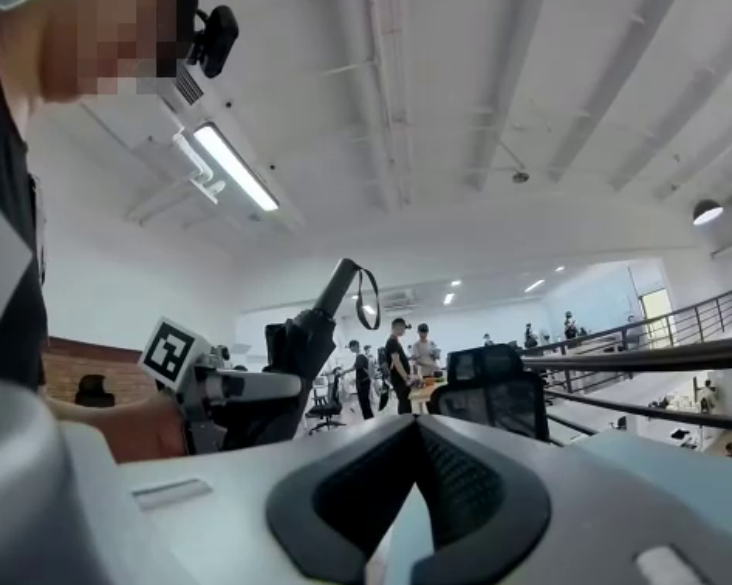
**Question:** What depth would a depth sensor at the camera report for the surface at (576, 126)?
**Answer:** 1.92 m

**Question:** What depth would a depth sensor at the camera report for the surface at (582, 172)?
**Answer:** 2.48 m

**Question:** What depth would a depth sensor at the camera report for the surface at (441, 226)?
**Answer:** 3.22 m

